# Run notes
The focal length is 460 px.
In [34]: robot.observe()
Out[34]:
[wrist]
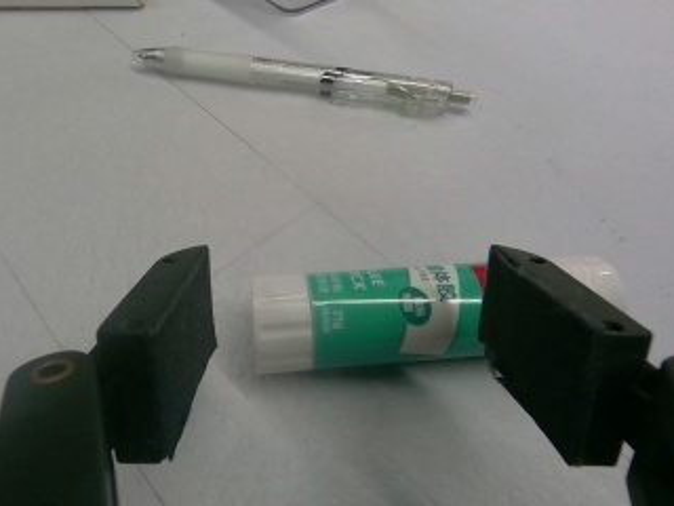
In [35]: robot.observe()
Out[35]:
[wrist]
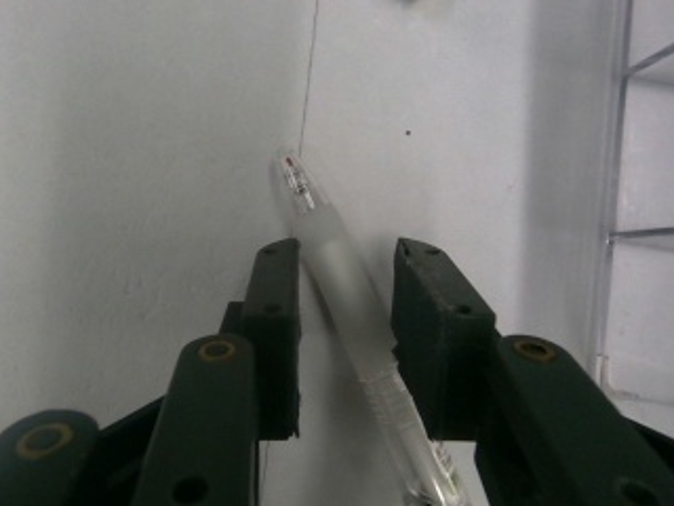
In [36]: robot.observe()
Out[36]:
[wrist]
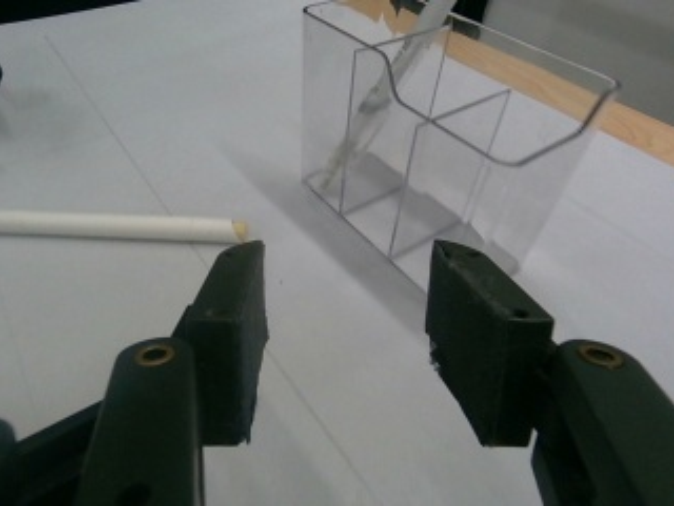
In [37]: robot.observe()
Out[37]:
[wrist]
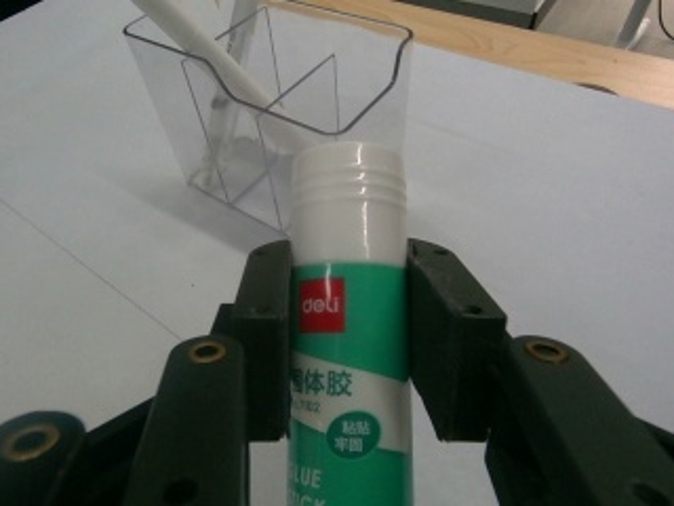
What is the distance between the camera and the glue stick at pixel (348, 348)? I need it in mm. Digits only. 84
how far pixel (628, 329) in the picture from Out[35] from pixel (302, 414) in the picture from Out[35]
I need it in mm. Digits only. 85
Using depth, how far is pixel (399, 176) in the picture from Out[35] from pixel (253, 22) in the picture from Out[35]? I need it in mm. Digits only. 52
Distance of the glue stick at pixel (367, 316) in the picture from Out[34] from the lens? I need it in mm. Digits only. 113
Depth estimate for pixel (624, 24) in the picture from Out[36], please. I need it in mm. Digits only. 1432
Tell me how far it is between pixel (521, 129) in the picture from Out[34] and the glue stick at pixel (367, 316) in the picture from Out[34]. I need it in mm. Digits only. 132
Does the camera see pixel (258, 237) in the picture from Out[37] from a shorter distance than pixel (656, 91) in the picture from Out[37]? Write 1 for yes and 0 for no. 1
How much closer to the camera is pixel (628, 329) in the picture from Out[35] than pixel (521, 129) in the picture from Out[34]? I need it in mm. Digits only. 80
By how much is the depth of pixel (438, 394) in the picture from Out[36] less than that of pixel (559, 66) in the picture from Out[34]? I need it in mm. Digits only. 40
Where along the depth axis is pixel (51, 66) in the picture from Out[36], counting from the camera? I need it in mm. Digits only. 373
